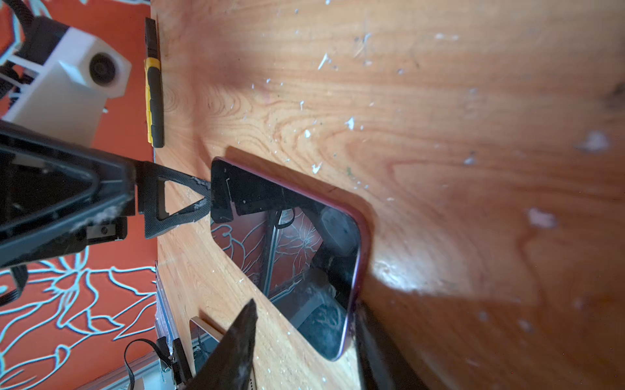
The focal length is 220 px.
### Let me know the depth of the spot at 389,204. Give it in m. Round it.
0.08 meters.

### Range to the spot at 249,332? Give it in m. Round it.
0.08 meters.

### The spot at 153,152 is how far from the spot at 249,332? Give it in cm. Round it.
50 centimeters.

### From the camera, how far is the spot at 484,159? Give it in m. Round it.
0.06 meters.

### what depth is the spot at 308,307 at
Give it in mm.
112 millimeters.

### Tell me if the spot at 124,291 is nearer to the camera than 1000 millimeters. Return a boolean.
True

